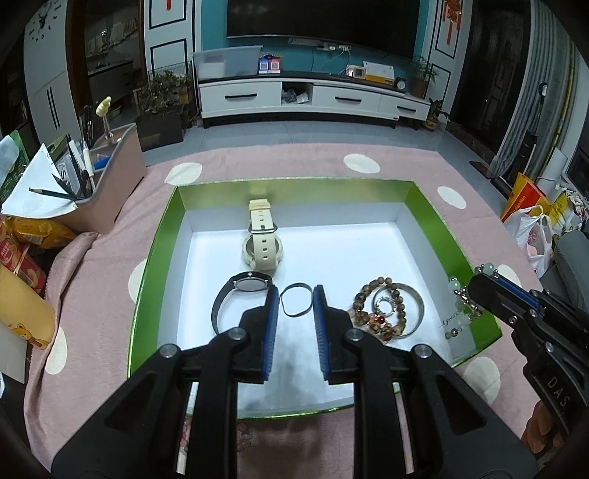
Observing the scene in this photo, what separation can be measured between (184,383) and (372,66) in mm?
2307

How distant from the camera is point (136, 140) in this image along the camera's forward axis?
0.978 ft

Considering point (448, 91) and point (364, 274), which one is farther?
point (448, 91)

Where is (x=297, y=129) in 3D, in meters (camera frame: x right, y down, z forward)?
(0.024, -0.770, 1.559)

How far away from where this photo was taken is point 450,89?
5.724ft

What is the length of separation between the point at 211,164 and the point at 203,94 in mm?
1381

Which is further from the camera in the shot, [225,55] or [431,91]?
[431,91]

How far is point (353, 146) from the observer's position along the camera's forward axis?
0.436 meters

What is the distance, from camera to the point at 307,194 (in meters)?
0.243

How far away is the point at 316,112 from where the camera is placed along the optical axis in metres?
1.612

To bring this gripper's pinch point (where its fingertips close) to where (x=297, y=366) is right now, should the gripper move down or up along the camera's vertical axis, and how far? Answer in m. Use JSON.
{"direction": "down", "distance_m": 0.079}

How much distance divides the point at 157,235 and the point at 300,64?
6.544ft

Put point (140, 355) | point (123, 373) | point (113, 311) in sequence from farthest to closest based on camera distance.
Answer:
1. point (113, 311)
2. point (123, 373)
3. point (140, 355)

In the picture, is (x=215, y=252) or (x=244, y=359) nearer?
(x=244, y=359)

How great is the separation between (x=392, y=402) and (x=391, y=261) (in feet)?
0.739

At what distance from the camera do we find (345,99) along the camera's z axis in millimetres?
1549

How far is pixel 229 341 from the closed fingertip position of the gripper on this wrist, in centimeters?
6.1

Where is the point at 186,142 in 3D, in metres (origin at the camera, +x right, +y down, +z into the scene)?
(-0.769, -0.647, 1.382)

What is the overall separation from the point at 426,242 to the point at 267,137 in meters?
1.419

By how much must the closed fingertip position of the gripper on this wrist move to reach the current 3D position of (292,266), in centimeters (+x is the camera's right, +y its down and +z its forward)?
(-0.2, 0.1, 11.0)

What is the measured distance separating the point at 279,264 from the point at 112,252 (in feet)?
0.749

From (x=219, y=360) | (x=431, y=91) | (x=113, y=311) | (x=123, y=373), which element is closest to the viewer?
(x=219, y=360)

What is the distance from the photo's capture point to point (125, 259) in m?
0.227

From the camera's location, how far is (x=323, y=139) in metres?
1.477

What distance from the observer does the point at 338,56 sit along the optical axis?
1.491m

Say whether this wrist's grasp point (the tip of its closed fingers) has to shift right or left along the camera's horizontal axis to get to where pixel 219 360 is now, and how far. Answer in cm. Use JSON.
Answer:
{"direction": "left", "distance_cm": 2.5}

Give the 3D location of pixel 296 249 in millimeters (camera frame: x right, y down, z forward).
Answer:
(2, 18, 256)
